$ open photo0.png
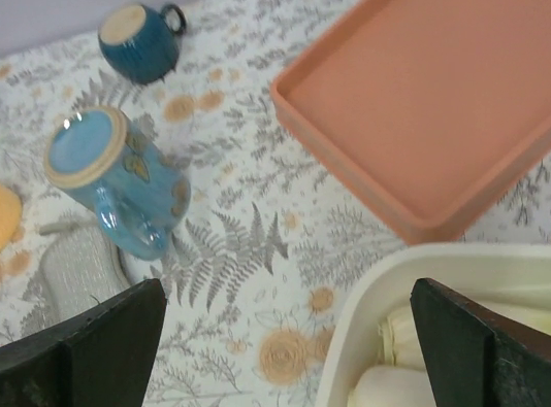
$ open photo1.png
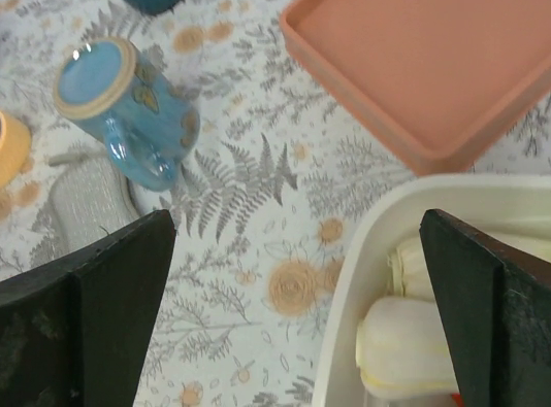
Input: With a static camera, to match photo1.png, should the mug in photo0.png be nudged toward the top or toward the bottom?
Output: toward the top
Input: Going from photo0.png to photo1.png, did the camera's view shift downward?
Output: yes
